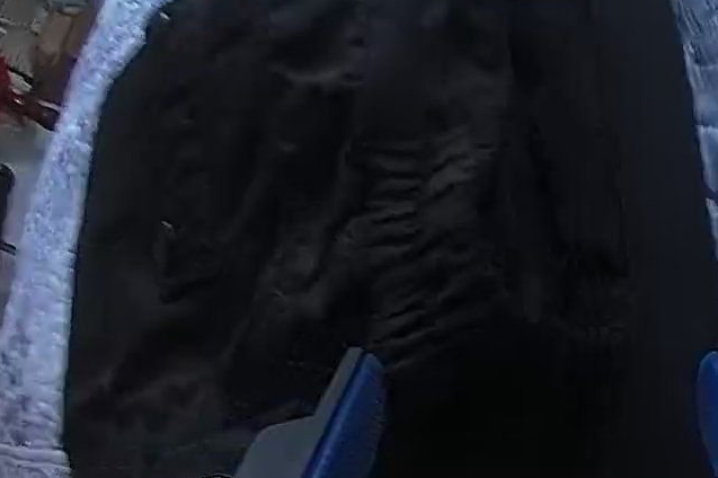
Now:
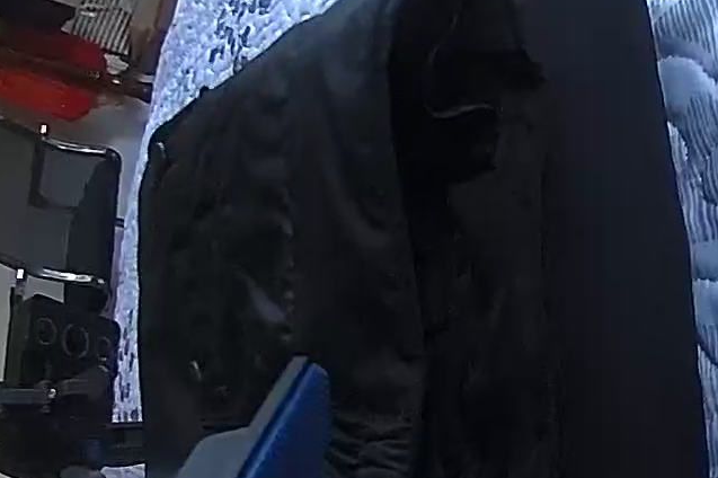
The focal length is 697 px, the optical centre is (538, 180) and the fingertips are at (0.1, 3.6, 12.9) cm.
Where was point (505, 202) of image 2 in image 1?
[559, 4]
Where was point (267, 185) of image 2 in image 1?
out of view
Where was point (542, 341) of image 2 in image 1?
[600, 117]
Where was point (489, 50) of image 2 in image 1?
out of view
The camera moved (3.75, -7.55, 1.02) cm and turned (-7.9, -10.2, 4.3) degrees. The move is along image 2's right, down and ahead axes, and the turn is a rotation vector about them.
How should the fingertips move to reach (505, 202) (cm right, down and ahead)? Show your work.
Same point in image 1: (559, 4)
Lens distortion: small
Corrected for the turn = (559, 4) rotated by (7.9, 10.2, -4.3) degrees = (671, -114)
Disparity in y = -114 - 202 = -316 px
Pixels from centre = -114 - 180 = -294 px
Depth = (focal length * move down - pixels from centre * move ahead) / disparity = (697 * (-7.55) - (-294) * 1.02) / (-316) = (-5262.35 - (-299.88)) / (-316) = -4962.47 / (-316) = 15.7 cm
Right of the camera = (x - centre x) * depth / focal length = (505 - 538) * 15.7 / 697 = -0.7 cm
Down from the camera = (y - centre y) * depth / focal length = (202 - 180) * 15.7 / 697 = 0.5 cm
Offset = (right, down, depth) - fingertips = (-0.7, 0.5, 15.7) - (0.1, 3.6, 12.9) = (-0.8, -3.1, 2.8) cm
Between the fingers? no
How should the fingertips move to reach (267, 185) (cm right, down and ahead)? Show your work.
Same point in image 1: out of view, so can't triangulate
Depth by eye: about 15.6 cm
Right of the camera: about -6.4 cm
Down from the camera: about 0.1 cm
Offset = (right, down, depth) - fingertips = (-6.4, 0.1, 15.6) - (0.1, 3.6, 12.9) = (-6.5, -3.5, 2.7) cm
Between the fingers? no
